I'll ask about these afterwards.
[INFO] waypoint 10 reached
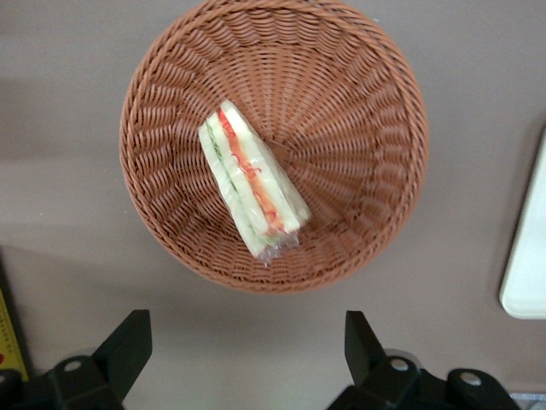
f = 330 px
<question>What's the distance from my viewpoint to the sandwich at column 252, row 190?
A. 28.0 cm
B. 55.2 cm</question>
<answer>A.</answer>
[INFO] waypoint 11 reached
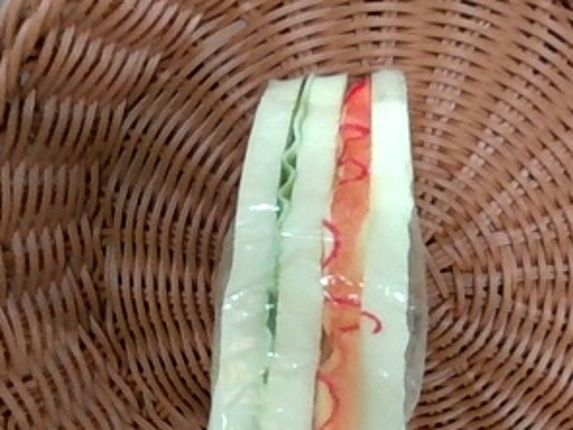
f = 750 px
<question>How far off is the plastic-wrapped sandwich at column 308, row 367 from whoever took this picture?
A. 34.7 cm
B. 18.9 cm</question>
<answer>B.</answer>
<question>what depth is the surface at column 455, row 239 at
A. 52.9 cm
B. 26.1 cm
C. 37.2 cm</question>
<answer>B.</answer>
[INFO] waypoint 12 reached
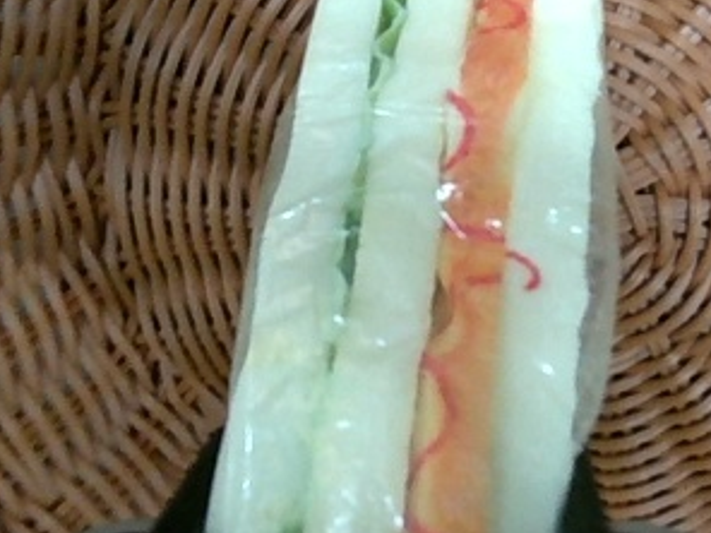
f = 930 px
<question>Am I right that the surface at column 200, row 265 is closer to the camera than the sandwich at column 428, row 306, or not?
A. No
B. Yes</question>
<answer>A.</answer>
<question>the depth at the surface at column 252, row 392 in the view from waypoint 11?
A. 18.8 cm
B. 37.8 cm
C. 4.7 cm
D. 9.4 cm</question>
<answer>A.</answer>
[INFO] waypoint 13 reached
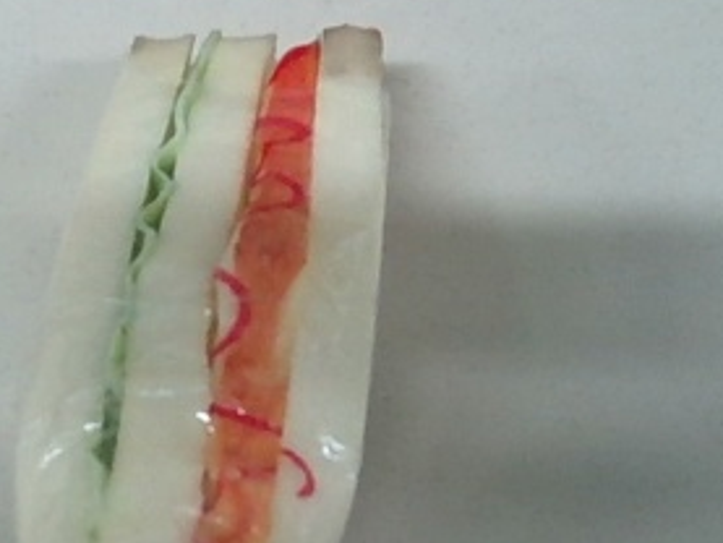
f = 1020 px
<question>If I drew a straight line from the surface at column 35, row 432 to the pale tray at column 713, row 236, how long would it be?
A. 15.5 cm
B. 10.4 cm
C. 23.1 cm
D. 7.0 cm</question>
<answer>A.</answer>
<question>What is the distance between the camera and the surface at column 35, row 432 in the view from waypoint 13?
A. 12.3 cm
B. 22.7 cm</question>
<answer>A.</answer>
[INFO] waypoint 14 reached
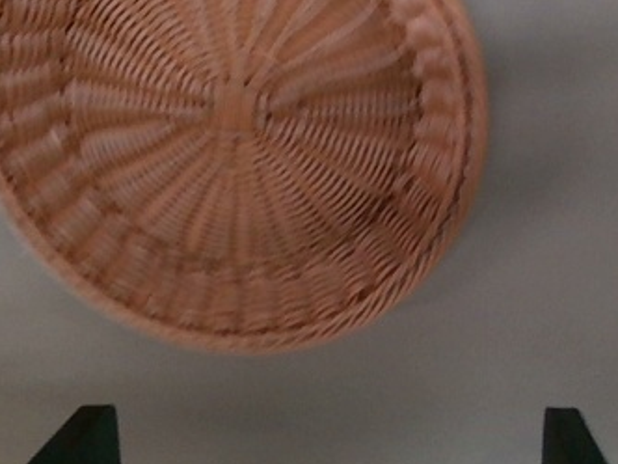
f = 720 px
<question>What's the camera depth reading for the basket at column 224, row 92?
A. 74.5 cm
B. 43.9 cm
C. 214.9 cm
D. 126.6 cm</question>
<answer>B.</answer>
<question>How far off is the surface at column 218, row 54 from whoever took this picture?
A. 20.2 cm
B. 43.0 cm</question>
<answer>B.</answer>
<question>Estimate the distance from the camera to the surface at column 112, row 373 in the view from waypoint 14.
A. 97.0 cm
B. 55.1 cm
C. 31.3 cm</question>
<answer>B.</answer>
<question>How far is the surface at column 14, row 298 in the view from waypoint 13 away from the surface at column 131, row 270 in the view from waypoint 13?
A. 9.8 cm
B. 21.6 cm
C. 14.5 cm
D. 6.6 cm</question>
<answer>A.</answer>
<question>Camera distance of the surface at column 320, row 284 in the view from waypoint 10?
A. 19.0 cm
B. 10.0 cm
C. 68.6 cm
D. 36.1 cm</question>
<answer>D.</answer>
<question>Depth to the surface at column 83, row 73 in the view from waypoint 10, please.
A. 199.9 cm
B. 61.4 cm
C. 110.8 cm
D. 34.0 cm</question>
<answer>D.</answer>
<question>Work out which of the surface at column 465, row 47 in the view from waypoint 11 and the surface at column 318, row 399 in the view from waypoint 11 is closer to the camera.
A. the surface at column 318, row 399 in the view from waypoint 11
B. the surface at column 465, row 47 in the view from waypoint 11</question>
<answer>A.</answer>
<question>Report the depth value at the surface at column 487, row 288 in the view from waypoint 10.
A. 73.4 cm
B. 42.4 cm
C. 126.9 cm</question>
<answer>B.</answer>
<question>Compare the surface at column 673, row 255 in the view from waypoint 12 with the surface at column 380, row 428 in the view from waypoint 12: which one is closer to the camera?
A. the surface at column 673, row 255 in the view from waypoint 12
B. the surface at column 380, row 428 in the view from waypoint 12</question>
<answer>B.</answer>
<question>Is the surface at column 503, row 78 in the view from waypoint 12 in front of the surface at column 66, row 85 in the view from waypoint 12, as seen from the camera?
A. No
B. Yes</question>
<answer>B.</answer>
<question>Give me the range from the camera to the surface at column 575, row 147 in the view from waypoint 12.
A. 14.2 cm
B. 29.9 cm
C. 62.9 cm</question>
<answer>A.</answer>
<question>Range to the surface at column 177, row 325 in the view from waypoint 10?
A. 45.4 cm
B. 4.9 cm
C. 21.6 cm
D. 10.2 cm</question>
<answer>A.</answer>
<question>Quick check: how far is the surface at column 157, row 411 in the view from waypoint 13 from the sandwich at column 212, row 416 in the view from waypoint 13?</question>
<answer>0.7 cm</answer>
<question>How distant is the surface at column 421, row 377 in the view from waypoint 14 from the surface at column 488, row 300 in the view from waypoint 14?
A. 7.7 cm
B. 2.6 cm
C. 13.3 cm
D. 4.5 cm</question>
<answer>A.</answer>
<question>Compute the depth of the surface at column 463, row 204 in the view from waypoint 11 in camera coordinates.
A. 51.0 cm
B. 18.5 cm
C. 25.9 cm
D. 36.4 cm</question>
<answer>C.</answer>
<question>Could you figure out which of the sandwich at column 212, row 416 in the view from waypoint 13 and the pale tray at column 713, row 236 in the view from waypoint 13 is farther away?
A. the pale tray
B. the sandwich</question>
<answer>A.</answer>
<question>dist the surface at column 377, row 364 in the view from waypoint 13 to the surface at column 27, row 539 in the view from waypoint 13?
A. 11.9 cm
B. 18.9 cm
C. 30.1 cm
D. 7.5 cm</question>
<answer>A.</answer>
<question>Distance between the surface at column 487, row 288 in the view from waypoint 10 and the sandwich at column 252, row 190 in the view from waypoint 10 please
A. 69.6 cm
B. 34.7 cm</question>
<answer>B.</answer>
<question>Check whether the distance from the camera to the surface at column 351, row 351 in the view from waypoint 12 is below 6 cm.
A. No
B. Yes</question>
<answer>A.</answer>
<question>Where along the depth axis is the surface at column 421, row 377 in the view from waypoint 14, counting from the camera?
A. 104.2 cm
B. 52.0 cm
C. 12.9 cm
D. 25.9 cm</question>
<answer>B.</answer>
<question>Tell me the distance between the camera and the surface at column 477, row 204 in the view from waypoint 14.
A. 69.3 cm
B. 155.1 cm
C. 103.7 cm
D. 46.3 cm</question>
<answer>D.</answer>
